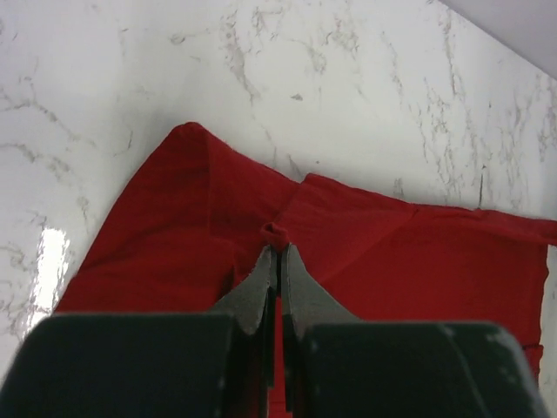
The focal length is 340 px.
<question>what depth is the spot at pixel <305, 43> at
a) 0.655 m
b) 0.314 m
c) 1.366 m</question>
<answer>b) 0.314 m</answer>
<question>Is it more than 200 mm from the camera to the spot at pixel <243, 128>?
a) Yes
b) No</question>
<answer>a) Yes</answer>
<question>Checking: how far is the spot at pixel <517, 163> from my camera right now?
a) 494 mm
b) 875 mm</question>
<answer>a) 494 mm</answer>
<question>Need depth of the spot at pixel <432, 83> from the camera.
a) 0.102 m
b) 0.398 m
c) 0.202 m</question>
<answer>b) 0.398 m</answer>
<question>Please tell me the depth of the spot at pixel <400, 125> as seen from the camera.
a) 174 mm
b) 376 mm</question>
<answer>b) 376 mm</answer>
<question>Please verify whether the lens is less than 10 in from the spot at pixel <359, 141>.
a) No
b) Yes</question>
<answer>a) No</answer>
